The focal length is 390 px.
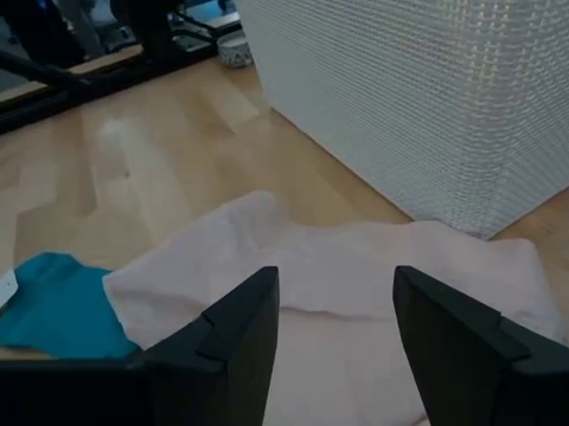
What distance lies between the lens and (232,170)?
427 millimetres

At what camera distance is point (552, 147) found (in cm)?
25.5

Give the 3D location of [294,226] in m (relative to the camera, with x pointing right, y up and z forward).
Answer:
(0.010, -0.013, 0.351)

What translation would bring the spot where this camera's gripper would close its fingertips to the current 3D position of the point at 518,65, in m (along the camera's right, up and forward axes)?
(0.100, 0.091, 0.074)

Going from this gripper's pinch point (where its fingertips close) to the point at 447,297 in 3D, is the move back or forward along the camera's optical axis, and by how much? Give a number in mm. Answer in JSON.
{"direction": "back", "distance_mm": 27}

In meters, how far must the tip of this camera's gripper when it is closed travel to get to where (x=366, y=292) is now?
0.183

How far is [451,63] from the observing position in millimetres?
200

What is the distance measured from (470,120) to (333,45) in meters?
0.127

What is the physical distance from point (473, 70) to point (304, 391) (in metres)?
0.212

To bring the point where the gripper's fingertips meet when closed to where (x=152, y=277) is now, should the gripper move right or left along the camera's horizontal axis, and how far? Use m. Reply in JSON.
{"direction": "left", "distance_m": 0.112}

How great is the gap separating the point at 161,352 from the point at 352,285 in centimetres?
23.7

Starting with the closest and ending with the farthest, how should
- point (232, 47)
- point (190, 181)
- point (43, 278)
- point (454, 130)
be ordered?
point (454, 130) → point (43, 278) → point (190, 181) → point (232, 47)

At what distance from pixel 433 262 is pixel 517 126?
108mm

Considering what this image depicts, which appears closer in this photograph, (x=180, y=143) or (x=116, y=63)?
(x=180, y=143)

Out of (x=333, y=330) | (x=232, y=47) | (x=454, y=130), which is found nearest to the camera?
(x=454, y=130)

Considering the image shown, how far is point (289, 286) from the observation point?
0.286m

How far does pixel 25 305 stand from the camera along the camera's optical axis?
1.083ft

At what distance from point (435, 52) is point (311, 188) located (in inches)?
7.80

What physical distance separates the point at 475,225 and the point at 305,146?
219 millimetres

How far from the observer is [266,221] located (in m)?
0.336

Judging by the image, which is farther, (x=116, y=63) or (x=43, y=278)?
(x=116, y=63)

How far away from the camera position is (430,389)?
8.1 cm

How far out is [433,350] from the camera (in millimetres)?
79

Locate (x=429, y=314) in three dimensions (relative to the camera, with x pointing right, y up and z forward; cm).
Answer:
(3.1, -2.2, 8.0)

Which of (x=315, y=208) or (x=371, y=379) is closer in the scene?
(x=371, y=379)

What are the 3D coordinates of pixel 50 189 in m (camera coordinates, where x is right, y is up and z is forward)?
(-0.278, 0.027, 0.462)

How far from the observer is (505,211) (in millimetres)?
275
